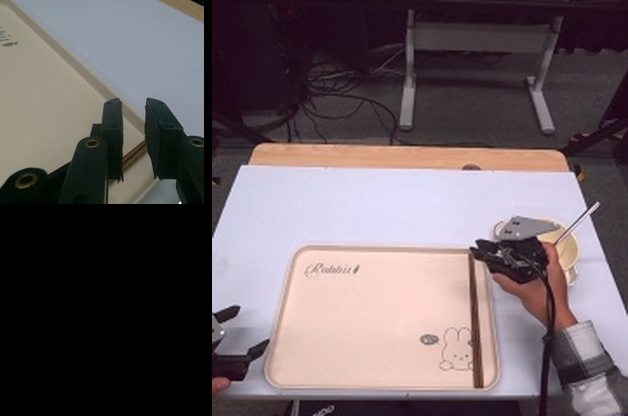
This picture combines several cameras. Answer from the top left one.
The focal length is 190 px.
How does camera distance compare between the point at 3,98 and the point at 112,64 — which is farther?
the point at 112,64

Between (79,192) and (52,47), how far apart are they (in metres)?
0.24

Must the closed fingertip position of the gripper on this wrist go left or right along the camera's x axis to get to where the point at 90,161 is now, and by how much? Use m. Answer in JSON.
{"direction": "left", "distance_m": 0.022}

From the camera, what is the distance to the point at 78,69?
0.23 meters

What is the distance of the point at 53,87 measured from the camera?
21.7 cm

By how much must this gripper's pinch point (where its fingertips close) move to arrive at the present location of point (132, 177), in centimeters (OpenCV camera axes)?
(0.8, 5.9, 4.6)

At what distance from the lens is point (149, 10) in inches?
12.78

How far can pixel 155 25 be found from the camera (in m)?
0.30

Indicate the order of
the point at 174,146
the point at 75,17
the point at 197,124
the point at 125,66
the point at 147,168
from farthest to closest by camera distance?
the point at 75,17 > the point at 125,66 > the point at 197,124 > the point at 147,168 > the point at 174,146

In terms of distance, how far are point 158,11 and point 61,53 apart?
0.20 m

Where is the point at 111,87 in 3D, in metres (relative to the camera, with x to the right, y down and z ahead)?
(0.012, -0.018, 0.221)

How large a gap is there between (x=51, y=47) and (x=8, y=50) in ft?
0.18

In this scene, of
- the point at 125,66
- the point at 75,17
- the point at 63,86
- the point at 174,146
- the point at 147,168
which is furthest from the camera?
the point at 75,17

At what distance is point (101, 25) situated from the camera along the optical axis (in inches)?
11.74

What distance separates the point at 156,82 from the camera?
225 mm

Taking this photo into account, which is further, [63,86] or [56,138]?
[63,86]

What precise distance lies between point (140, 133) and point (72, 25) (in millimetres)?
211

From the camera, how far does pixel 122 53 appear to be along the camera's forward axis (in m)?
0.26

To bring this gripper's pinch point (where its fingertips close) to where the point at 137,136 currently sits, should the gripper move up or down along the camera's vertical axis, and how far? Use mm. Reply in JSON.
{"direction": "down", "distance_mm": 27}

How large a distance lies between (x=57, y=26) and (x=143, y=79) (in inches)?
6.46

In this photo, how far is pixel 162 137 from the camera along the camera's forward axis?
0.237 feet

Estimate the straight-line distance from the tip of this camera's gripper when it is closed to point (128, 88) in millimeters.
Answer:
112

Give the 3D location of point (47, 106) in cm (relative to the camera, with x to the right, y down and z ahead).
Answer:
(-5.7, 0.5, 20.2)

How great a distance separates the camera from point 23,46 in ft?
0.86

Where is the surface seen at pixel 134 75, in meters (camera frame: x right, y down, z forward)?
(0.042, -0.034, 0.233)

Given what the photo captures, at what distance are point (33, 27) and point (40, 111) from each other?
15.0cm

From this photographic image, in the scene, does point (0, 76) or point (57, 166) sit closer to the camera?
point (57, 166)
